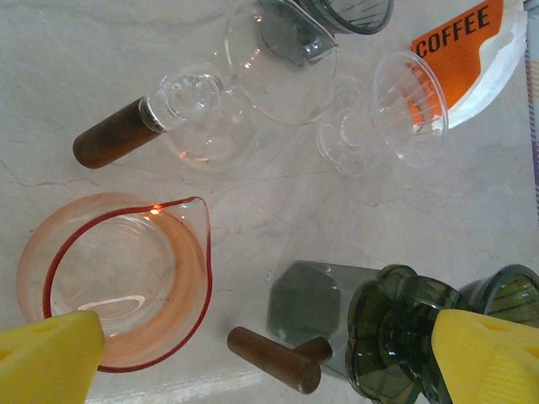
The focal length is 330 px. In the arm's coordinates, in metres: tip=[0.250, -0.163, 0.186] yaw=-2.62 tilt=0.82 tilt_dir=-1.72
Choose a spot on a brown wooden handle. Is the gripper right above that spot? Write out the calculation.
Brown wooden handle: at (274, 361)
Where the gripper would land: (133, 284)
Error right in the picture ≈ 0.072 m
Error up in the picture ≈ -0.046 m
Picture right, in the arm's axes = (cos(yaw), sin(yaw)) = (cos(-2.62), sin(-2.62)) = (-0.867, -0.498)
Picture up, in the arm's axes = (-sin(yaw), cos(yaw)) = (0.498, -0.867)
Move = error right · picture right + error up · picture up = 0.072 · (-0.867, -0.498) + (-0.046) · (0.498, -0.867) = (-0.085, 0.004) m
Goal = tip + move = (0.250, -0.163) + (-0.085, 0.004) = (0.165, -0.159) m
Length of the move = √((-0.085)² + 0.004²) = 0.085 m
Lined up (within 0.02 m)? 0.085 ≥ 0.02, so no
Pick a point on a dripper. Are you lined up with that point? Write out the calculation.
Dripper: at (402, 340)
Where the gripper would land: (133, 284)
Error right in the picture ≈ 0.125 m
Error up in the picture ≈ -0.030 m
Picture right, in the arm's axes = (cos(yaw), sin(yaw)) = (cos(-2.62), sin(-2.62)) = (-0.867, -0.498)
Picture up, in the arm's axes = (-sin(yaw), cos(yaw)) = (0.498, -0.867)
Move = error right · picture right + error up · picture up = 0.125 · (-0.867, -0.498) + (-0.030) · (0.498, -0.867) = (-0.123, -0.036) m
Goal = tip + move = (0.250, -0.163) + (-0.123, -0.036) = (0.127, -0.199) m
Length of the move = √((-0.123)² + (-0.036)²) = 0.128 m
Lined up (within 0.02 m)? 0.128 ≥ 0.02, so no
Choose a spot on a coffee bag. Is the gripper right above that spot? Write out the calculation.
Coffee bag: at (467, 50)
Where the gripper would land: (133, 284)
Error right in the picture ≈ 0.330 m
Error up in the picture ≈ 0.250 m
Picture right, in the arm's axes = (cos(yaw), sin(yaw)) = (cos(-2.62), sin(-2.62)) = (-0.867, -0.498)
Picture up, in the arm's axes = (-sin(yaw), cos(yaw)) = (0.498, -0.867)
Move = error right · picture right + error up · picture up = 0.330 · (-0.867, -0.498) + 0.250 · (0.498, -0.867) = (-0.162, -0.381) m
Goal = tip + move = (0.250, -0.163) + (-0.162, -0.381) = (0.088, -0.544) m
Length of the move = √((-0.162)² + (-0.381)²) = 0.414 m
Lined up (within 0.02 m)? 0.414 ≥ 0.02, so no
